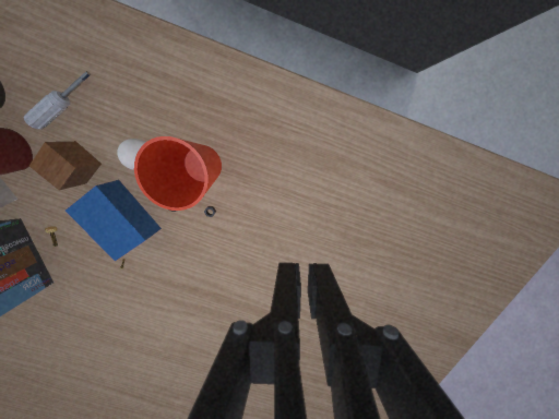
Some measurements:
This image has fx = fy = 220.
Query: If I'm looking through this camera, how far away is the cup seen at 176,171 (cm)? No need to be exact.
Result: 26
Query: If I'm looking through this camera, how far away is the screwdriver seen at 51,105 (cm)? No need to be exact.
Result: 25
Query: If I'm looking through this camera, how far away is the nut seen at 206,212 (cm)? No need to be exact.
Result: 30
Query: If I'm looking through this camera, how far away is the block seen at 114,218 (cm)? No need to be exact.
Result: 27
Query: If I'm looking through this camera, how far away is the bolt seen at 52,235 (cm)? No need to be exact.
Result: 31
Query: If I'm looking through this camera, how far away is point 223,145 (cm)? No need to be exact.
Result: 27
